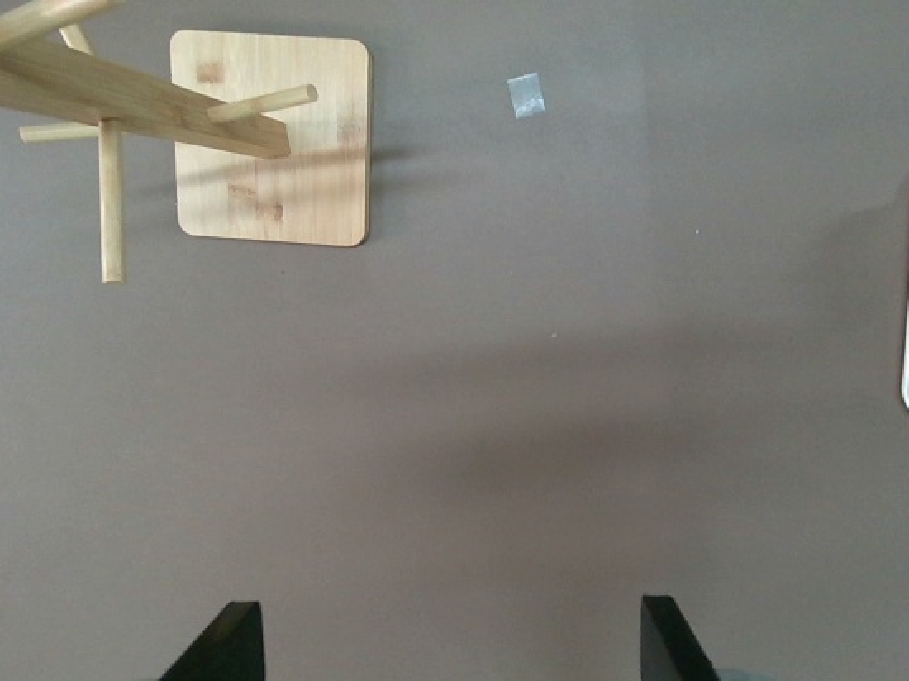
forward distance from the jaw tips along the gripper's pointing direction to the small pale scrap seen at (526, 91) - 0.362 m
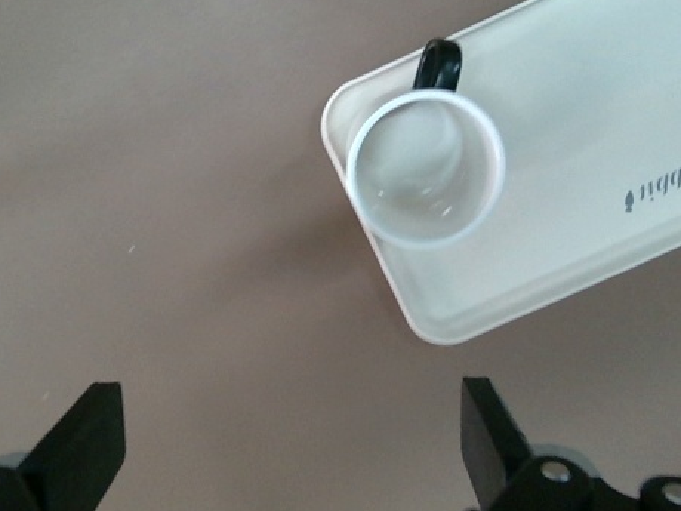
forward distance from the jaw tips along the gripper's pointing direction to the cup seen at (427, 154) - 0.270 m
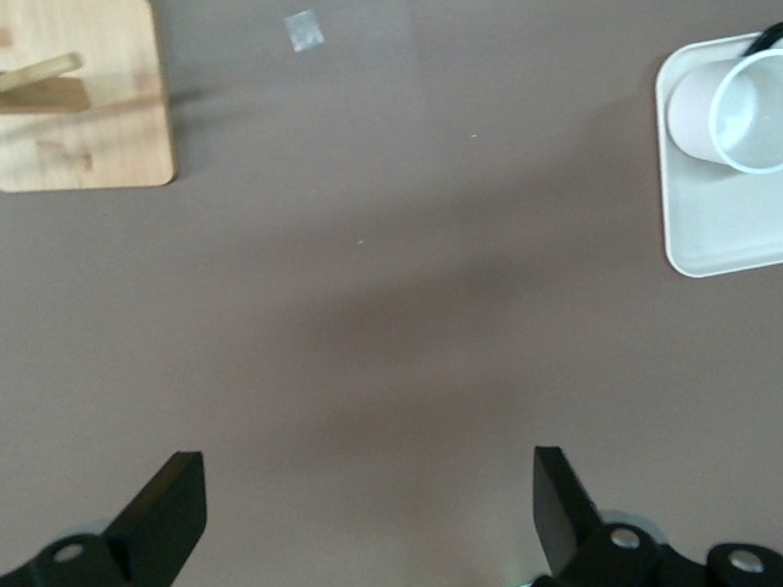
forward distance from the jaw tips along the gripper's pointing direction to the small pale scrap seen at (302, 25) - 0.336 m
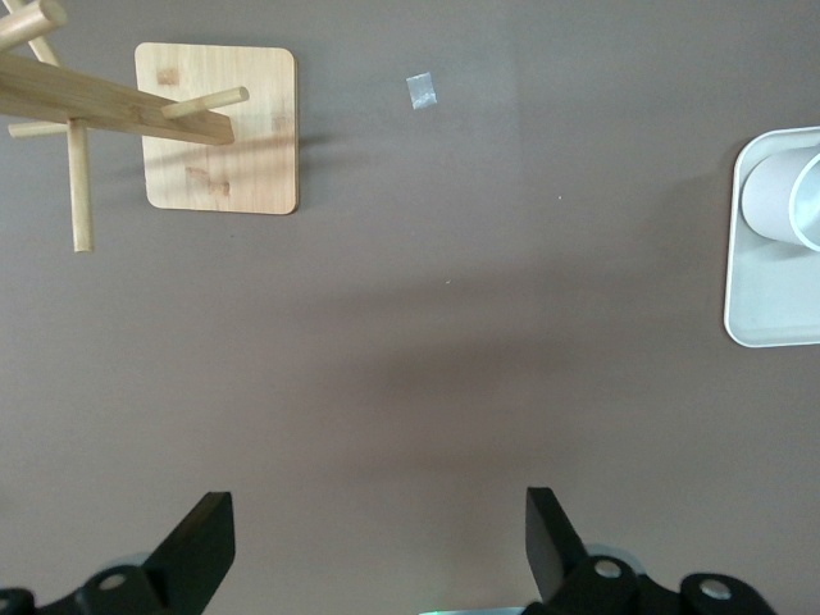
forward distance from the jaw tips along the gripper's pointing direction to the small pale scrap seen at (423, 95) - 0.347 m
